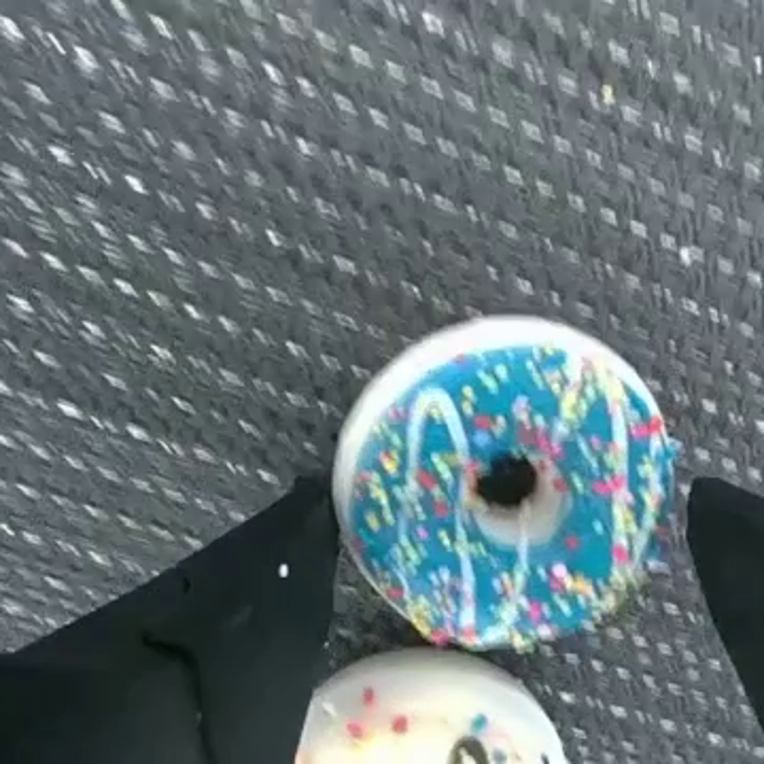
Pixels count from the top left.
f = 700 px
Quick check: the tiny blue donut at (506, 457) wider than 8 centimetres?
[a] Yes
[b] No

b

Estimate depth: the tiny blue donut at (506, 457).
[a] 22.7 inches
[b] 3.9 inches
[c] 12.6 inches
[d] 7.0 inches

b

